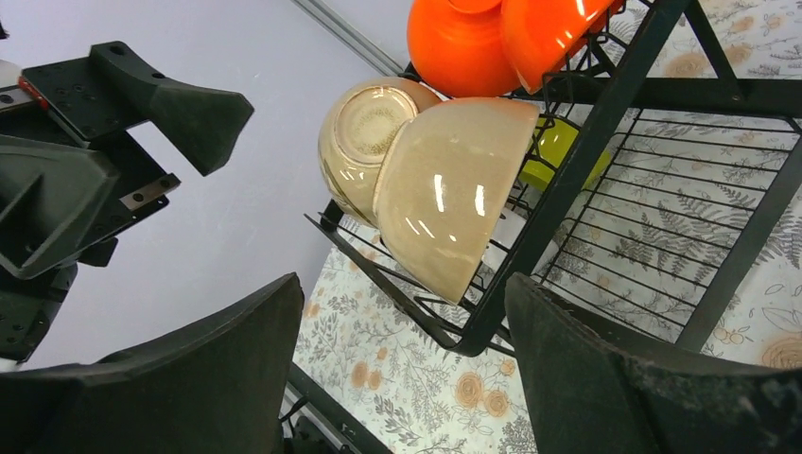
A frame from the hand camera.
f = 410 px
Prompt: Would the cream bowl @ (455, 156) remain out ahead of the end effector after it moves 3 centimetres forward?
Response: yes

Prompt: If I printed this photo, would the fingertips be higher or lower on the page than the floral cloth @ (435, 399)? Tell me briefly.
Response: In the photo, the fingertips appear higher than the floral cloth @ (435, 399).

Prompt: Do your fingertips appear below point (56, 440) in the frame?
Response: No.

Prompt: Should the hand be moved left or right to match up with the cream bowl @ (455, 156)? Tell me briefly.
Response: right

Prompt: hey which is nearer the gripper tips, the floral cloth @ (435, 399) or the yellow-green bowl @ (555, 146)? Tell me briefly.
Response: That would be the yellow-green bowl.

